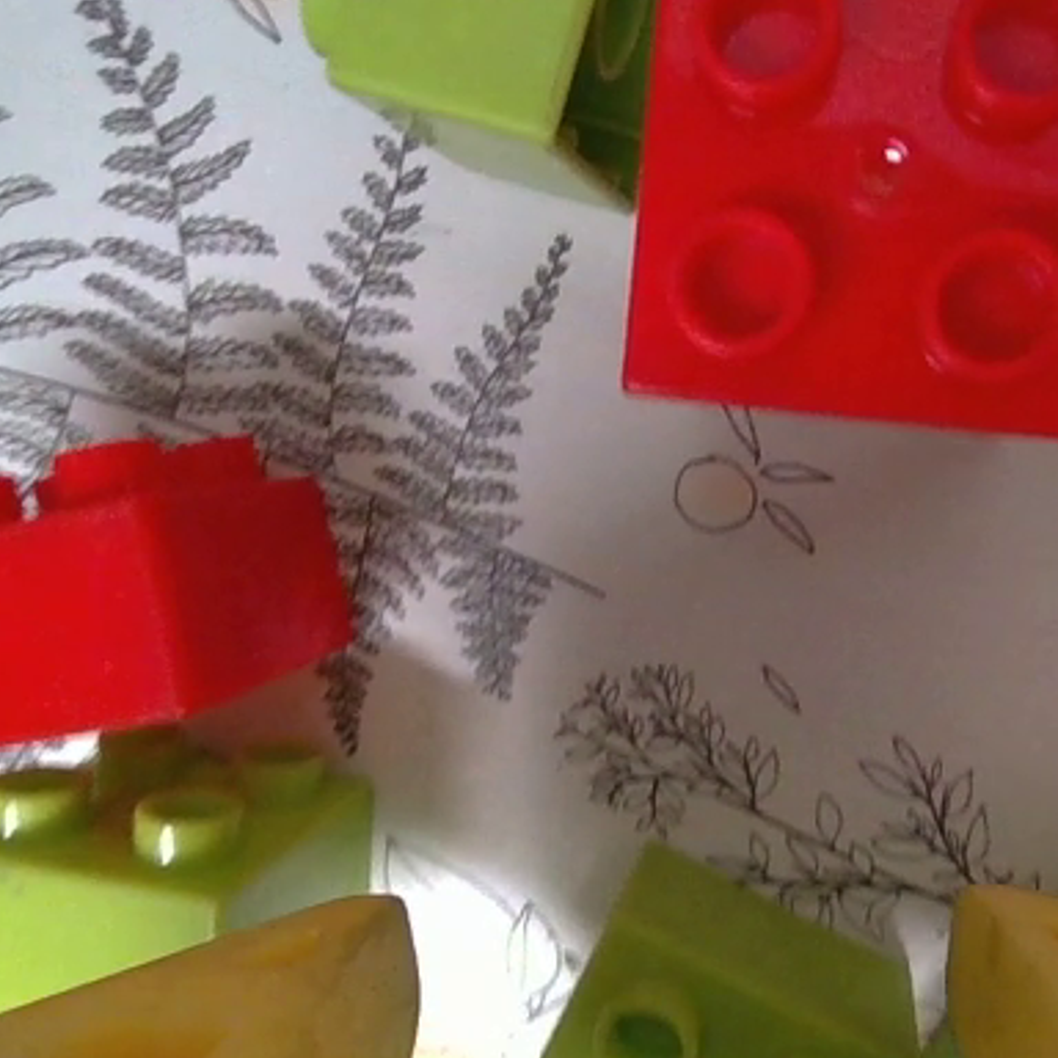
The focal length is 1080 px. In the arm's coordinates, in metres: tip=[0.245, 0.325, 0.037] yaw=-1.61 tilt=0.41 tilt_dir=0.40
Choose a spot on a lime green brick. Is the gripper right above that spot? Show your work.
Lime green brick: pixel (703, 1056)
Where the gripper would land: (700, 894)
Error right in the picture: about 0.001 m
Error up in the picture: about -0.013 m
Picture right, in the arm's axes = (cos(yaw), sin(yaw)) = (cos(-1.61), sin(-1.61)) = (-0.039, -0.999)
Picture up, in the arm's axes = (-sin(yaw), cos(yaw)) = (0.999, -0.039)
Move = error right * picture right + error up * picture up = 0.001 * (-0.039, -0.999) + (-0.013) * (0.999, -0.039) = (-0.013, 0.000) m
Target = tip + move = (0.245, 0.325) + (-0.013, 0.000) = (0.232, 0.325) m
Length of the move = sqrt((-0.013)^2 + 0.000^2) = 0.013 m
Lined up (within 0.02 m)? 0.013 < 0.02, so yes
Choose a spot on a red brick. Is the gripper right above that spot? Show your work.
Red brick: pixel (883, 161)
Where the gripper would land: (700, 894)
Error right in the picture: about 0.017 m
Error up in the picture: about 0.061 m
Picture right, in the arm's axes = (cos(yaw), sin(yaw)) = (cos(-1.61), sin(-1.61)) = (-0.039, -0.999)
Picture up, in the arm's axes = (-sin(yaw), cos(yaw)) = (0.999, -0.039)
Move = error right * picture right + error up * picture up = 0.017 * (-0.039, -0.999) + 0.061 * (0.999, -0.039) = (0.060, -0.019) m
Target = tip + move = (0.245, 0.325) + (0.060, -0.019) = (0.305, 0.306) m
Length of the move = sqrt(0.060^2 + (-0.019)^2) = 0.063 m
Lined up (within 0.02 m)? 0.063 >= 0.02, so no
